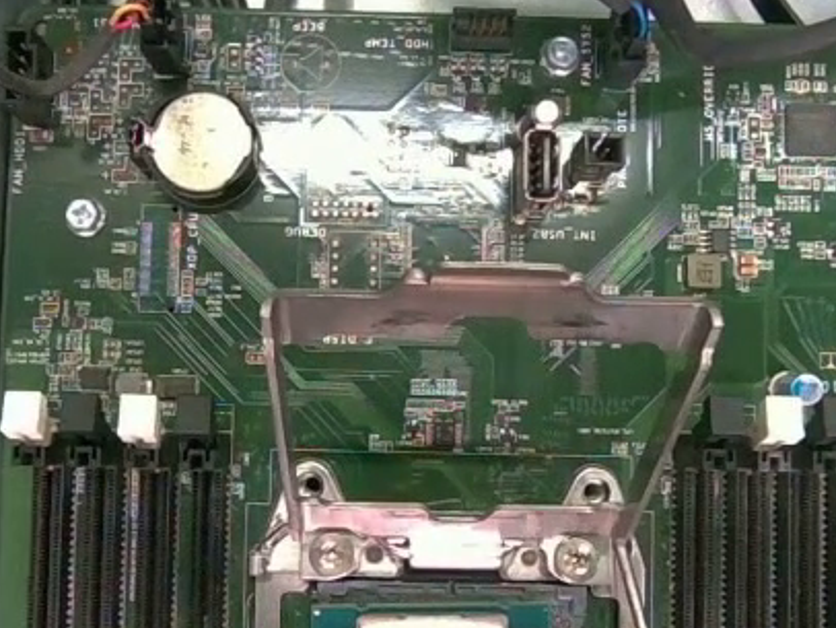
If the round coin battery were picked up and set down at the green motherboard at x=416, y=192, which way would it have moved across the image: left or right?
right
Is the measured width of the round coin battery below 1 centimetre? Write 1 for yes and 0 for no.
0
